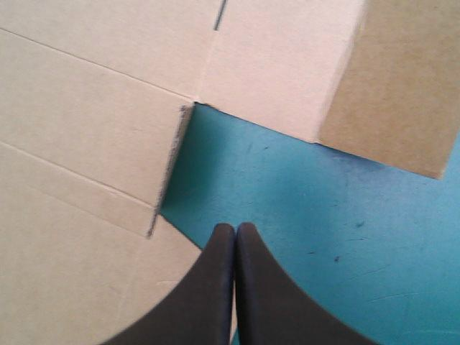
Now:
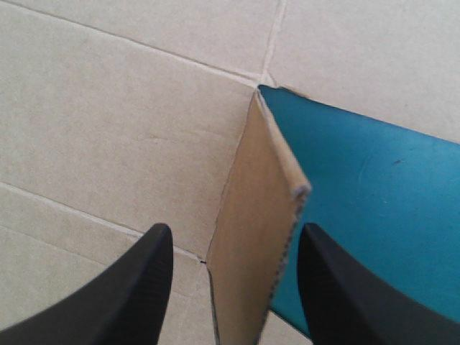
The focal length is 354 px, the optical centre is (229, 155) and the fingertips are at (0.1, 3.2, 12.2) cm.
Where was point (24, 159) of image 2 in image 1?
[53, 141]
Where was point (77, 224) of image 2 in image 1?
[80, 185]
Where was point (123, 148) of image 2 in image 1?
[114, 135]
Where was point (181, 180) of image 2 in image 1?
[147, 156]
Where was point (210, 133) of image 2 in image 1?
[166, 127]
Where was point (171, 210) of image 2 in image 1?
[139, 175]
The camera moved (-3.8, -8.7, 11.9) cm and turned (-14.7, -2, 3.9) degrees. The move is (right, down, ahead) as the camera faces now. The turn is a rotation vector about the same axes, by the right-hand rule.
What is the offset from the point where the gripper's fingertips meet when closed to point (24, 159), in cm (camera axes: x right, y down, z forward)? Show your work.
In image 1: (53, 141)
Lens distortion: small
Without the rotation = (53, 141) rotated by (14.7, 2, -3.9) degrees = (58, 60)
Parallax in y = 60 − 159 = -99 px
Pixels from centre = 60 − 155 = -95 px
Depth = (focal length × move down − pixels from centre × move ahead) ÷ parallax = (354 × (-8.7) − (-95) × 11.9) ÷ (-99) = (-3079.8 − (-1130.5)) ÷ (-99) = -1949.3 ÷ (-99) = 19.7 cm
Right of the camera = (x − centre x) × depth ÷ focal length = (24 − 229) × 19.7 ÷ 354 = -11.4 cm
Down from the camera = (y − centre y) × depth ÷ focal length = (159 − 155) × 19.7 ÷ 354 = 0.2 cm
Offset = (right, down, depth) − fingertips = (-11.4, 0.2, 19.7) − (0.1, 3.2, 12.2) = (-11.5, -3.0, 7.5) cm
Between the fingers? no
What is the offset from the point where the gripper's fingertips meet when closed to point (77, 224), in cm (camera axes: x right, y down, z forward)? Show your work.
In image 1: (80, 185)
Lens distortion: small
Without the rotation = (80, 185) rotated by (14.7, 2, -3.9) degrees = (93, 103)
Parallax in y = 103 − 224 = -121 px
Pixels from centre = 103 − 155 = -52 px
Depth = (focal length × move down − pixels from centre × move ahead) ÷ parallax = (354 × (-8.7) − (-52) × 11.9) ÷ (-121) = (-3079.8 − (-618.8)) ÷ (-121) = -2461 ÷ (-121) = 20.3 cm
Right of the camera = (x − centre x) × depth ÷ focal length = (77 − 229) × 20.3 ÷ 354 = -8.7 cm
Down from the camera = (y − centre y) × depth ÷ focal length = (224 − 155) × 20.3 ÷ 354 = 4.0 cm
Offset = (right, down, depth) − fingertips = (-8.7, 4.0, 20.3) − (0.1, 3.2, 12.2) = (-8.8, 0.8, 8.1) cm
Between the fingers? no
